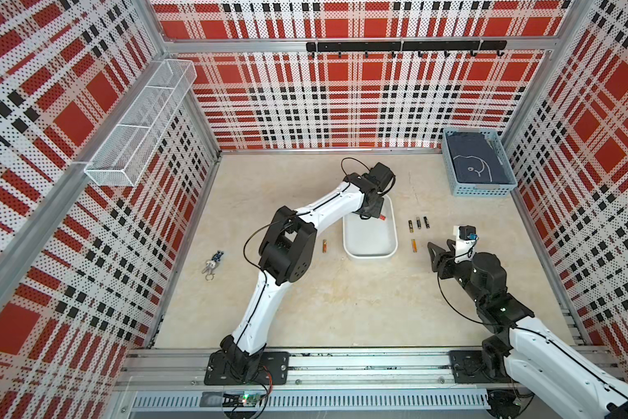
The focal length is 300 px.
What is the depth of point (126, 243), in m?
0.778
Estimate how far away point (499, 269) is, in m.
0.627
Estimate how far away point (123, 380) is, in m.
0.743
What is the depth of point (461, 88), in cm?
107.5
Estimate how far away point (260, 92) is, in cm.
107.3
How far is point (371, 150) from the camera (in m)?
1.297
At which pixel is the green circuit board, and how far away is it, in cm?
(251, 399), 69.9 cm
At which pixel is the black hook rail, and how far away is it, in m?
(500, 45), 0.903 m
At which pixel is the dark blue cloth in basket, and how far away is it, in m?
(474, 160), 1.085 m
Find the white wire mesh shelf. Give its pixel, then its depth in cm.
(120, 161), 69.3 cm
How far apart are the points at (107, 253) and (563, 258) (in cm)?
126.2
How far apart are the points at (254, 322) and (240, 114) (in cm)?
78.9
